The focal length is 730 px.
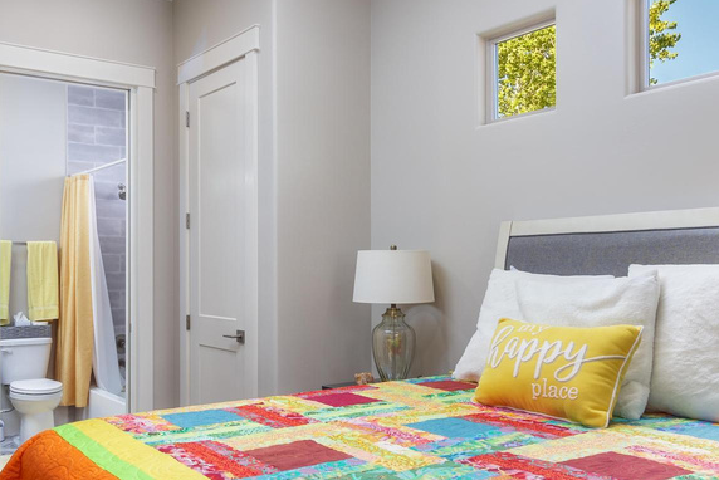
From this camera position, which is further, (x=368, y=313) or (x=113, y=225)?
(x=113, y=225)

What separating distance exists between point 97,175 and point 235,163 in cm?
231

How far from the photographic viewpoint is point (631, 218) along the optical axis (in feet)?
8.99

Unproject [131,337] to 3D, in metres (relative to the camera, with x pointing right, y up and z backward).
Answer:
(-1.33, -0.57, -4.14)

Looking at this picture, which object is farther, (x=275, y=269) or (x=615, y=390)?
(x=275, y=269)

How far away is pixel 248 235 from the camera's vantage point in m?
3.66

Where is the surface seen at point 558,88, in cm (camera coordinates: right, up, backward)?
(80, 61, -310)

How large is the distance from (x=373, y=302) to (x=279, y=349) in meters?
0.53

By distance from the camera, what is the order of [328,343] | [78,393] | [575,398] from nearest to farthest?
[575,398]
[328,343]
[78,393]

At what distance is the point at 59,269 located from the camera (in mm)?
5495

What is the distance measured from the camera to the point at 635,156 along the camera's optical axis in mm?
2819

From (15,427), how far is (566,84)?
14.1 ft

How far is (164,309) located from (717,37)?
9.90 ft

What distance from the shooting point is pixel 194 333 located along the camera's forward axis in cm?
408

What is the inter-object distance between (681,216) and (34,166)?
15.5 ft

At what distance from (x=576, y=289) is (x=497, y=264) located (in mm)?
771

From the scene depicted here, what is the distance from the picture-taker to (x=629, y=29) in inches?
114

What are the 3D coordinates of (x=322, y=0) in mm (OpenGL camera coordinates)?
(-195, 1191, -3767)

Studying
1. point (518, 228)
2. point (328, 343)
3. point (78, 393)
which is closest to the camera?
point (518, 228)

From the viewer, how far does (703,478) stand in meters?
1.44

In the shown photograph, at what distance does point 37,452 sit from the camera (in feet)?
5.45

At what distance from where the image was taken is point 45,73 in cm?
383

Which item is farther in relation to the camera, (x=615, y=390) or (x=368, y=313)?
(x=368, y=313)
